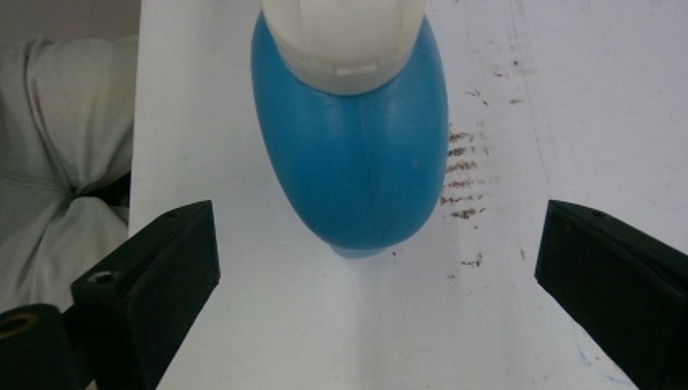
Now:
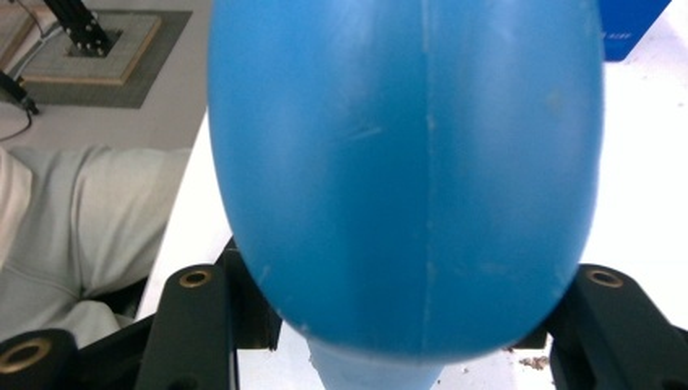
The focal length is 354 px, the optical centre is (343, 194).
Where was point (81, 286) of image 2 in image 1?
[71, 186]
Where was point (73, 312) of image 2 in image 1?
[71, 208]
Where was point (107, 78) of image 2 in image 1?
out of view
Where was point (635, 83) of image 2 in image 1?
out of view
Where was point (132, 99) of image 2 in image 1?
out of view
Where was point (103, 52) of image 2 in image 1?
out of view
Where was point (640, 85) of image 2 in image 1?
out of view
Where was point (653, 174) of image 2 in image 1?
[594, 36]
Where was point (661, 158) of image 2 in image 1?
[606, 17]
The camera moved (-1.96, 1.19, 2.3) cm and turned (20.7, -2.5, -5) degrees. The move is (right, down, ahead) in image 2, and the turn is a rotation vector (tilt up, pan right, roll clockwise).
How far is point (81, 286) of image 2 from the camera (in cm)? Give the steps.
Match in image 1: (71, 186)
Lens distortion: small
With the camera's turn undone = (71, 186) rotated by (-20.7, 2.5, 5) degrees = (79, 292)
Disparity in y = 292 - 286 = 6 px, too small to triangulate
Estimated depth ≈ 42.0 cm
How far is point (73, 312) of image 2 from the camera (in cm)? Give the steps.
Match in image 1: (71, 208)
Lens distortion: small
With the camera's turn undone = (71, 208) rotated by (-20.7, 2.5, 5) degrees = (71, 316)
Disparity in y = 316 - 312 = 4 px, too small to triangulate
Estimated depth ≈ 38.0 cm
